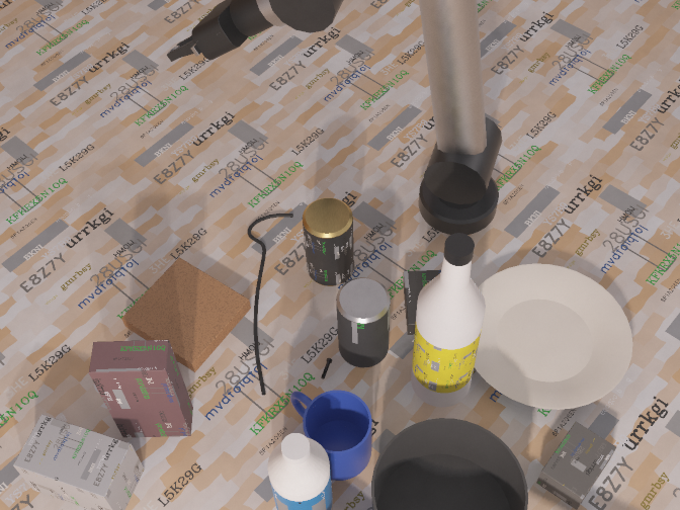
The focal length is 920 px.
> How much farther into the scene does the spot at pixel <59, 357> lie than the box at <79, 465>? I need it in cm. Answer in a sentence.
The depth of the spot at pixel <59, 357> minus the depth of the box at <79, 465> comes out to 17.3 centimetres.
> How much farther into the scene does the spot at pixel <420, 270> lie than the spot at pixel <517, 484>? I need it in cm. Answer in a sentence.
The depth of the spot at pixel <420, 270> minus the depth of the spot at pixel <517, 484> comes out to 21.6 centimetres.
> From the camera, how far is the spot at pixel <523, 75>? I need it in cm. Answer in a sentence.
The depth of the spot at pixel <523, 75> is 150.0 centimetres.
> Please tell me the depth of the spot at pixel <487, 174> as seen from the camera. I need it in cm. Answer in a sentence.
From where the picture was taken, the spot at pixel <487, 174> is about 122.4 centimetres away.
